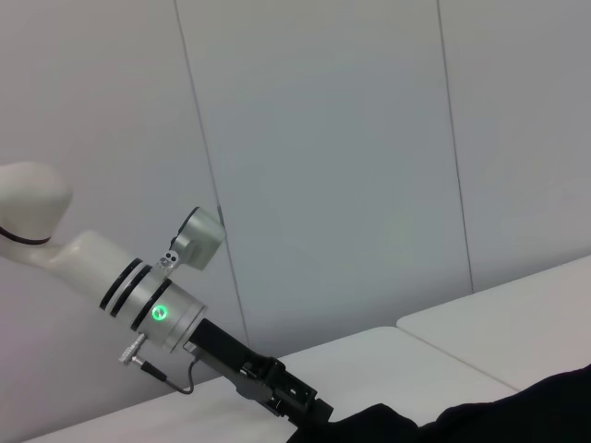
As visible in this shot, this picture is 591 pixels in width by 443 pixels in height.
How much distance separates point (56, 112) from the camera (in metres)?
0.717

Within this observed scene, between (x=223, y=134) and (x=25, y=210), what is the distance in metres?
0.349

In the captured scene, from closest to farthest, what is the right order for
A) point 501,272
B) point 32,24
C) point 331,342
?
point 32,24 → point 331,342 → point 501,272

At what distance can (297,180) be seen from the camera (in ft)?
2.721

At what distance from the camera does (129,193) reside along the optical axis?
760 mm

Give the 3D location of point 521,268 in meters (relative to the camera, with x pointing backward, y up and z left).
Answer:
(-0.978, -0.078, -0.382)

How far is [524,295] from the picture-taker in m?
0.853

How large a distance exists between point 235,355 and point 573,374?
35.4 cm

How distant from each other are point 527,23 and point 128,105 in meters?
0.626

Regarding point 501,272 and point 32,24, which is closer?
point 32,24

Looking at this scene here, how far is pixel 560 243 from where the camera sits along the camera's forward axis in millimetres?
990

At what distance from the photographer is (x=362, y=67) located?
0.831 m

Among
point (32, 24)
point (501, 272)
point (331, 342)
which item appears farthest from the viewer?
point (501, 272)

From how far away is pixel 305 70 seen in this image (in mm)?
806

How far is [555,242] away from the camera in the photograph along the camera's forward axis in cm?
98.7

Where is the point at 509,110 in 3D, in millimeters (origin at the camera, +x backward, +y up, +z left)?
(-914, 183, -338)

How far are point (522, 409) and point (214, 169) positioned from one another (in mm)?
488

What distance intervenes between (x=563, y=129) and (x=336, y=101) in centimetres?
40.7

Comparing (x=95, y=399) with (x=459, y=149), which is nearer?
(x=95, y=399)

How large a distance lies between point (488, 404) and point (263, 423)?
239 millimetres

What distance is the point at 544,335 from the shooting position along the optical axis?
27.91 inches

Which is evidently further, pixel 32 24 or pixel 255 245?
pixel 255 245

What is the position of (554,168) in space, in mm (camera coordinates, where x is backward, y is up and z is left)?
(-958, 93, -430)
